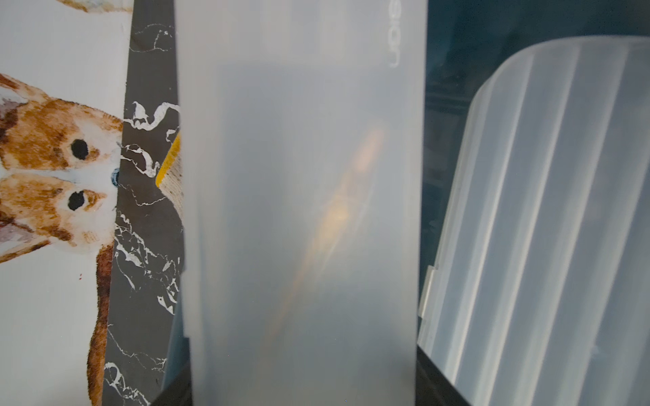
The distance from the camera to the surface at x=51, y=74 is 7.8 inches.
Comparing how far the surface at x=535, y=147 and the surface at x=65, y=158 are from the camera, the farther is the surface at x=65, y=158.
Between the surface at x=102, y=147 and the surface at x=548, y=166, the object deeper in the scene is the surface at x=102, y=147.
The surface at x=525, y=98 is at a depth of 3.4 inches.
